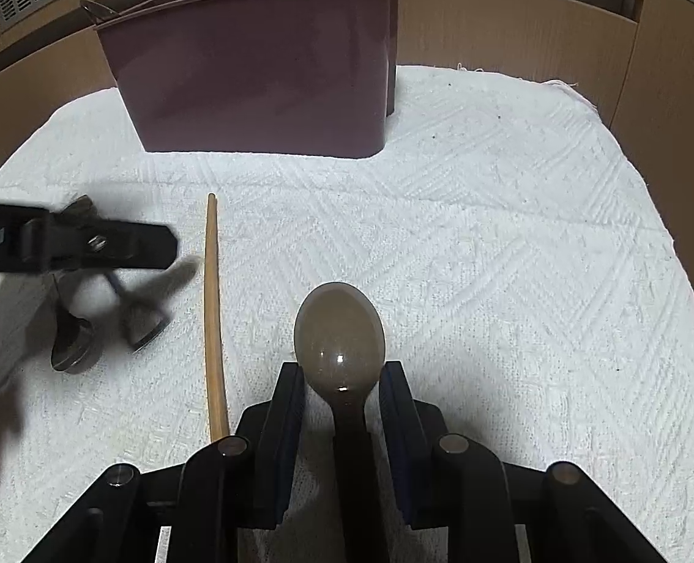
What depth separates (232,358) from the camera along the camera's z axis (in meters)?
0.14

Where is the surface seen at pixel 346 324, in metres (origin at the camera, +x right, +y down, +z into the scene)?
(0.000, 0.015, 0.131)

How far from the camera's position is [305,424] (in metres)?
0.12

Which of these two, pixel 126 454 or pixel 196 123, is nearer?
pixel 126 454

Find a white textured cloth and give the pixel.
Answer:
(496, 229)

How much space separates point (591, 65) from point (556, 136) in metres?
0.14

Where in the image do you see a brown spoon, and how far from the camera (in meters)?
(339, 334), 0.128 meters

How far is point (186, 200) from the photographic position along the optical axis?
0.20m

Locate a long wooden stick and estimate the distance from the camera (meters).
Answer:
[212, 315], 0.145 meters

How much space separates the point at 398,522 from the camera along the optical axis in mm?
99

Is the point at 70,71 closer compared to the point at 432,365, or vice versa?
the point at 432,365

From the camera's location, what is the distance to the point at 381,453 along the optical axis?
0.11 m

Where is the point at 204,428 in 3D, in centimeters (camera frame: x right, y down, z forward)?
(-5.0, 5.2, 12.0)

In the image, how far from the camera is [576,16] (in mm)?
230

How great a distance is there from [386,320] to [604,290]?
10.3cm

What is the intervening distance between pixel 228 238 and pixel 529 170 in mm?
174

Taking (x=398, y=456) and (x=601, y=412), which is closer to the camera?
(x=398, y=456)

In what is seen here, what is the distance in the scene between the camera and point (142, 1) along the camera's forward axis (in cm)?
27.1

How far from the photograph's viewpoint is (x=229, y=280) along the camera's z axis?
6.29 inches

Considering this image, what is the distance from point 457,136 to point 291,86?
0.361 ft
